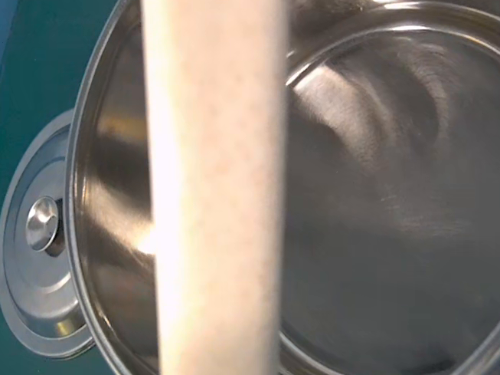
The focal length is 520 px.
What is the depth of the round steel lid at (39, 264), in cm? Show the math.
Physical size ≈ 23.6 cm
Endpoints: (29, 146), (48, 356)
Size in pixels = √((48 − 29)² + (356 − 146)²) = 211 px
Distance = focal length × physical size ÷ size in pixels = 520 × 23.6 ÷ 211 = 58.2 cm
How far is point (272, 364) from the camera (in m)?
0.07
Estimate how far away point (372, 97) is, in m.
0.38
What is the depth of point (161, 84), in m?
0.06
